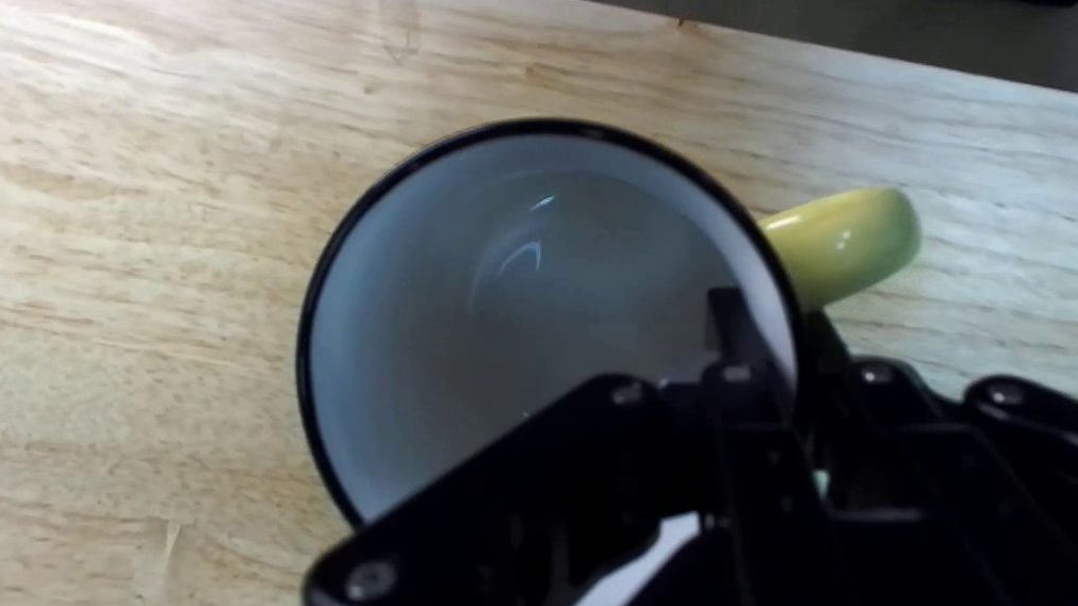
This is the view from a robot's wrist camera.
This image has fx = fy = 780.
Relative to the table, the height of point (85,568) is 0 millimetres.
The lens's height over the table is 242 millimetres.
